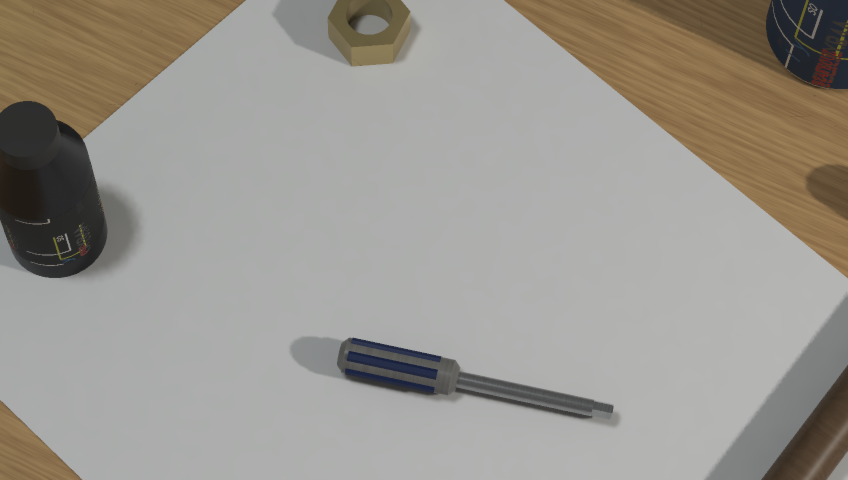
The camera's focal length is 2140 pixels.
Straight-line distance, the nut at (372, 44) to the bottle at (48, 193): 8.1 inches.
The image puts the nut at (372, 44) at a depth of 44.5 inches.
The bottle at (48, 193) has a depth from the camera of 40.1 inches.
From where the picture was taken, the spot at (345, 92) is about 45.0 inches away.
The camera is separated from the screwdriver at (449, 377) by 41.4 inches.
